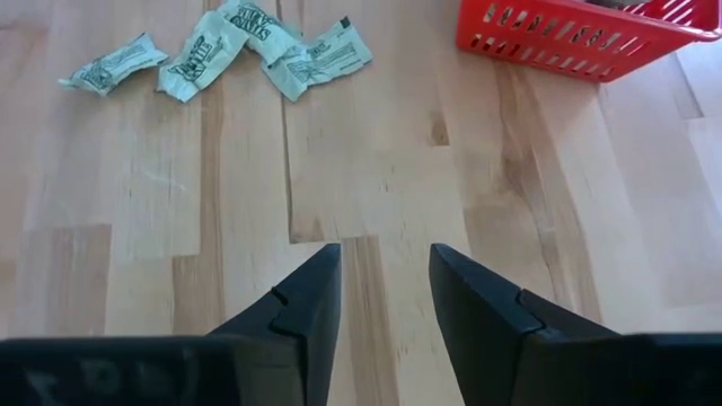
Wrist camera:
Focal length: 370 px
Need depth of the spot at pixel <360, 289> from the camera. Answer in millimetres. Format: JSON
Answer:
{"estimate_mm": 173}
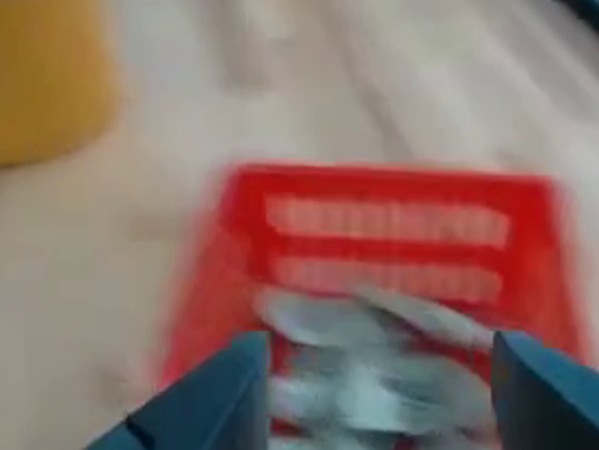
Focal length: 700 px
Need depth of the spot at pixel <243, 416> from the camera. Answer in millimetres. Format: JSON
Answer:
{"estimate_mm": 84}
